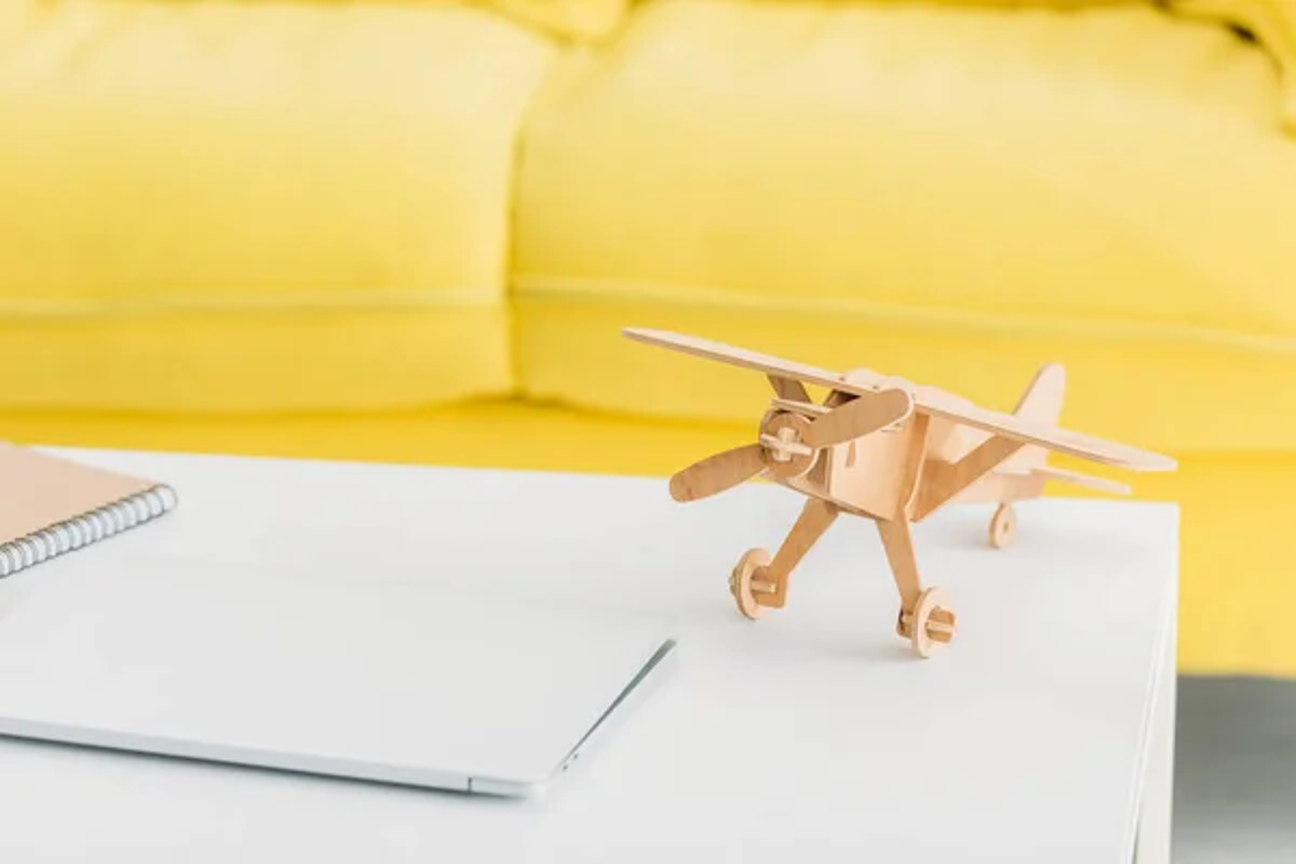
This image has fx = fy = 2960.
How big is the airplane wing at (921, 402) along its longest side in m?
0.25 metres
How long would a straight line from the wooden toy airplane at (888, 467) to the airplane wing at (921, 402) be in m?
0.04 metres
